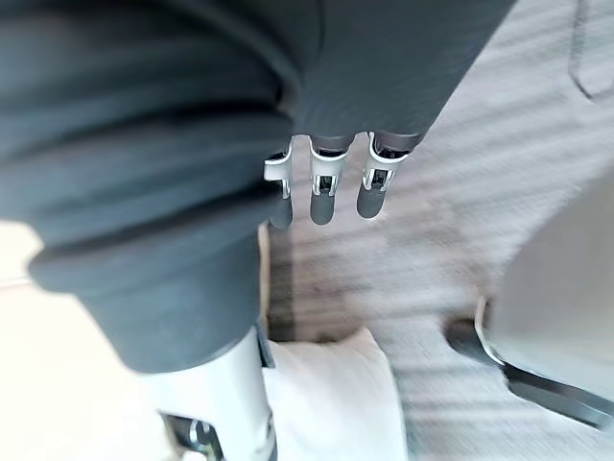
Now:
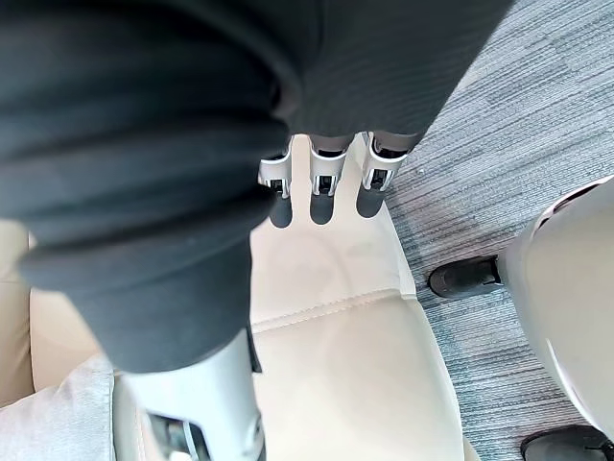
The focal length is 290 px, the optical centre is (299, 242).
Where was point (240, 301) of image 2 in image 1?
on the gripper
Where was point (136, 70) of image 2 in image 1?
on the gripper
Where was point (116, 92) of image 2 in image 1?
on the gripper
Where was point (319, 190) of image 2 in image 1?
on the gripper
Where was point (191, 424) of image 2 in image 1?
moved
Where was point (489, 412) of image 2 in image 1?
out of view
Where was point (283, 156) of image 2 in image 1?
on the gripper
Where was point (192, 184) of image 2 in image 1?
on the gripper
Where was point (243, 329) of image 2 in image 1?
on the gripper
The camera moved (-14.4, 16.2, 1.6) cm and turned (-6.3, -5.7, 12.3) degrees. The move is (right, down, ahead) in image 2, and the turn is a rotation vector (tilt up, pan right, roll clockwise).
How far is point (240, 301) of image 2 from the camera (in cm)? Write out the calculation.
Same point in image 1: it moves with the camera, so can't triangulate
Estimated depth ≈ 6.6 cm
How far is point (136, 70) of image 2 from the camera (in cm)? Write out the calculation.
Same point in image 1: it moves with the camera, so can't triangulate
Estimated depth ≈ 3.9 cm
